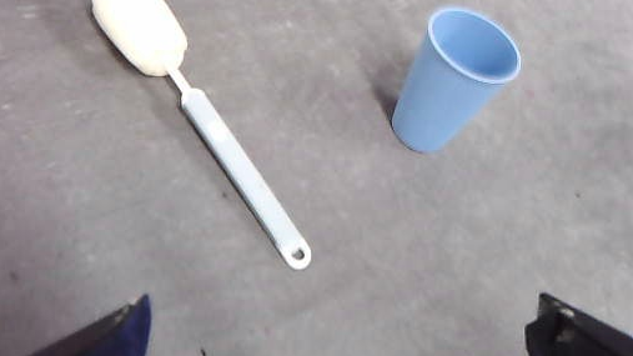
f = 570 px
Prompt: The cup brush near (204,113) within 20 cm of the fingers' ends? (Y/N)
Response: N

